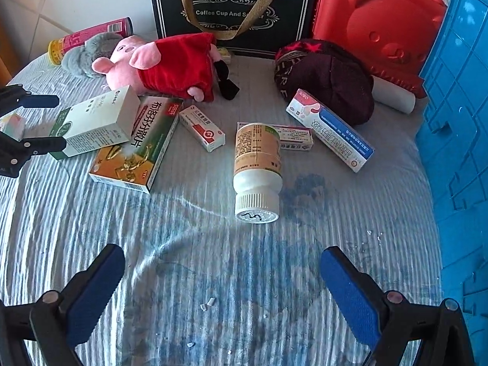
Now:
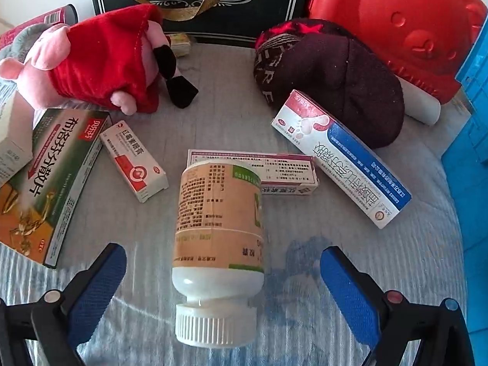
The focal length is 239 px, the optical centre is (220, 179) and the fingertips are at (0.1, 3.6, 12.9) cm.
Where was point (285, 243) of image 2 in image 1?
[294, 176]
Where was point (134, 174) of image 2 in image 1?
[206, 134]
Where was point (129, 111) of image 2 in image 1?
[200, 99]
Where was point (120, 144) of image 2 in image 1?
[194, 118]
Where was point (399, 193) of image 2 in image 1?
[365, 148]
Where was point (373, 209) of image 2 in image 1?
[349, 159]
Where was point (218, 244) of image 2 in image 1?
[259, 160]
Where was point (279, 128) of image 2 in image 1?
[291, 112]
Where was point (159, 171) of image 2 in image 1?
[221, 133]
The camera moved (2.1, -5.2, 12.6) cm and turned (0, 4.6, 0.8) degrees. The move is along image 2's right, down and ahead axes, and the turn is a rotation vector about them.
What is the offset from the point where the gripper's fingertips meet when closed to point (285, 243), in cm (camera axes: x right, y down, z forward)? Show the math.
Same point in image 1: (294, 176)
Lens distortion: small
Corrected for the turn = (294, 176) rotated by (0, -4.6, -0.8) degrees = (273, 175)
Disparity in y = 175 - 243 = -68 px
Pixels from centre = 175 - 179 = -4 px
Depth = (focal length * move down - pixels from centre * move ahead) / disparity = (239 * (-5.2) - (-4) * 12.6) / (-68) = (-1242.8 - (-50.4)) / (-68) = -1192.4 / (-68) = 17.5 cm
Right of the camera ~ 5.0 cm
Down from the camera ~ 4.9 cm
Offset = (right, down, depth) - fingertips = (5.0, 4.9, 17.5) - (0.1, 3.6, 12.9) = (4.9, 1.3, 4.6) cm
If I closed now, would that point be between the fingertips? no
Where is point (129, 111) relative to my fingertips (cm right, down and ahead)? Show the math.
Same point in image 1: (200, 99)
Lens distortion: too large to triangulate
Estimated depth ~ 18.2 cm
Right of the camera ~ -7.5 cm
Down from the camera ~ -5.6 cm
Offset = (right, down, depth) - fingertips = (-7.5, -5.6, 18.2) - (0.1, 3.6, 12.9) = (-7.6, -9.2, 5.3) cm
If I closed now, would that point be between the fingertips? no
